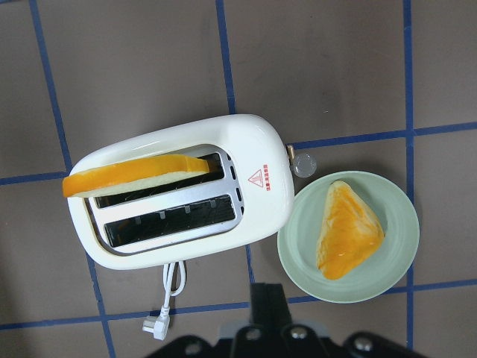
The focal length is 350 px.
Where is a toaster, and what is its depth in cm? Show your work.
Pixel: (227, 208)
Opposite edges: (72, 220), (289, 165)
Apparent size = sqrt((289 - 72)^2 + (220 - 165)^2) = 224 px
Actual size ≈ 22.0 cm
Distance from the camera = focal length * actual size / apparent size = 350 * 22.0 / 224 = 34.4 cm
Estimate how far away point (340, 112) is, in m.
0.472
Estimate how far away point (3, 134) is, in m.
0.492
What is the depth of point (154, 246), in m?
0.348
